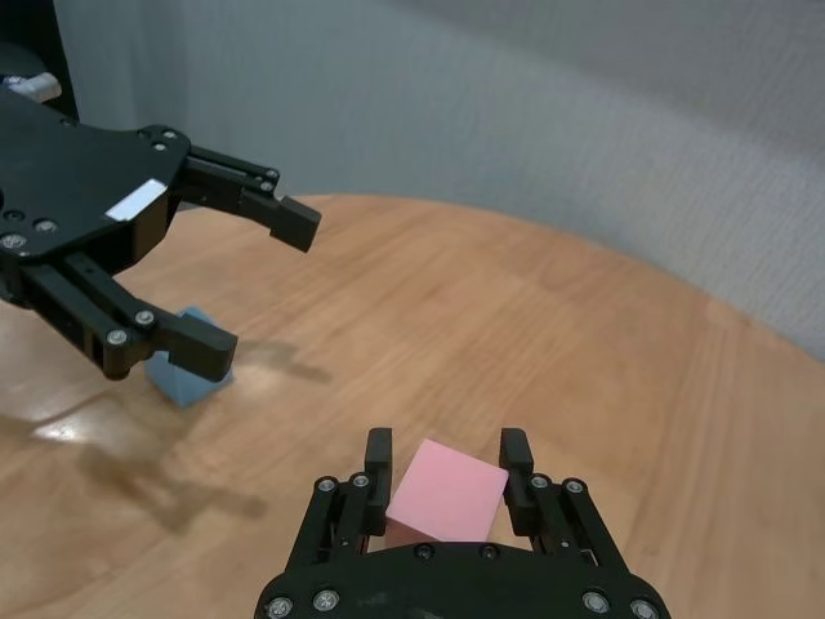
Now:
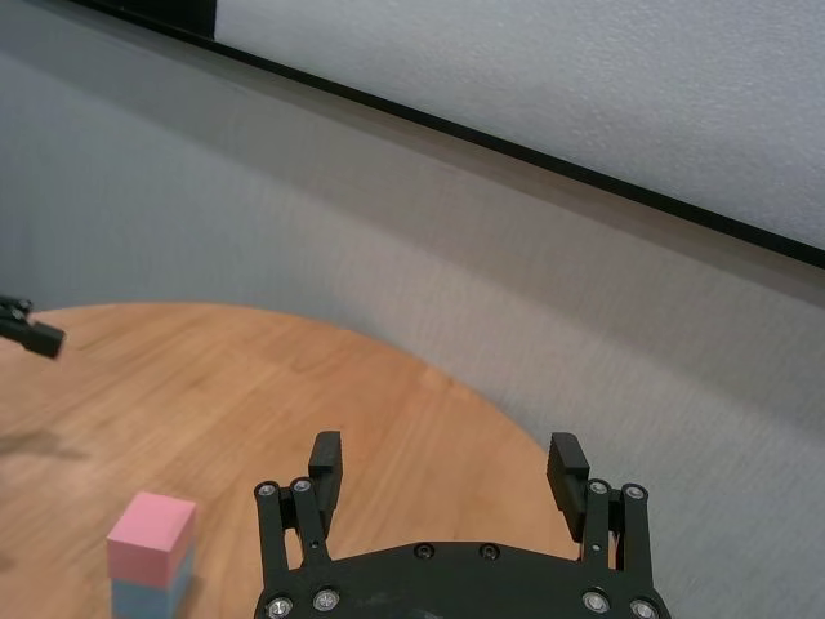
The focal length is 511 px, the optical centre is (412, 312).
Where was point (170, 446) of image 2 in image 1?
[416, 370]
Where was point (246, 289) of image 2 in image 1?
[457, 191]
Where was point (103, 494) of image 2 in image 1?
[348, 422]
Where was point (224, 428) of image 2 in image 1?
[476, 353]
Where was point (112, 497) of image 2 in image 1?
[359, 427]
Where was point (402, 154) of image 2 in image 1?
out of view
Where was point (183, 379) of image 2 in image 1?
[417, 287]
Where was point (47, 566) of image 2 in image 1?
[297, 509]
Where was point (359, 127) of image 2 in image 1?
out of view
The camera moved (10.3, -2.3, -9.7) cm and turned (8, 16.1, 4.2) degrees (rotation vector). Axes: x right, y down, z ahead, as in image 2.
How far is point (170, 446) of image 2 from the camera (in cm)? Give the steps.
Same point in image 1: (416, 370)
Lens distortion: small
With the camera's turn undone = (416, 370) rotated by (-8, -16.1, -4.2) degrees = (274, 453)
Shift in x = 274 - 170 = 104 px
Pixels from centre = 274 - 412 = -138 px
Depth = (focal length × move right - pixels from centre × move ahead) / shift = (511 × 10.3 - (-138) × (-9.7)) / 104 = (5263.3 - 1338.6) / 104 = 3924.7 / 104 = 37.7 cm
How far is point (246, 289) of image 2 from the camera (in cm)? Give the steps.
Same point in image 1: (457, 191)
Lens distortion: small
With the camera's turn undone = (457, 191) rotated by (-8, -16.1, -4.2) degrees = (306, 266)
Shift in x = 306 - 246 = 60 px
Pixels from centre = 306 - 412 = -106 px
Depth = (focal length × move right - pixels from centre × move ahead) / shift = (511 × 10.3 - (-106) × (-9.7)) / 60 = (5263.3 - 1028.2) / 60 = 4235.1 / 60 = 70.6 cm
